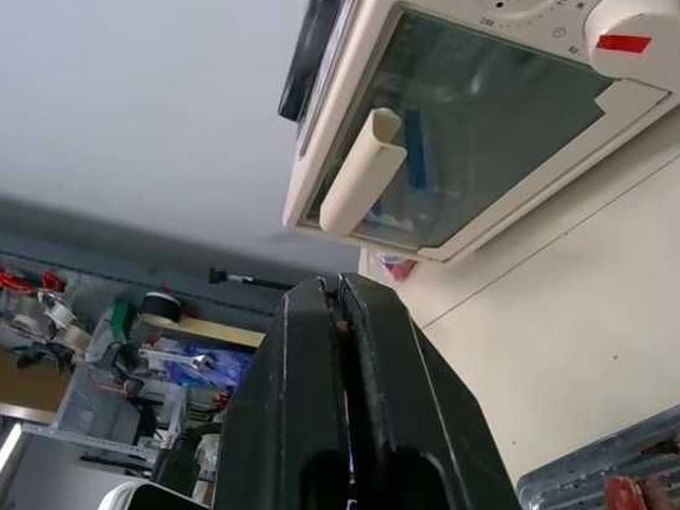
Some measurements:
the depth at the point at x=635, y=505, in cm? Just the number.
24.1
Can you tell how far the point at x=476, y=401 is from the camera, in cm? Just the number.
6.6
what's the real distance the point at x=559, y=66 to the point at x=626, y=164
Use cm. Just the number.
10.7
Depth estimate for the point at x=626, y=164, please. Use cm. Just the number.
32.5
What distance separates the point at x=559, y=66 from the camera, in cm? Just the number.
25.6
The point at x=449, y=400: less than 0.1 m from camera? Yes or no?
yes
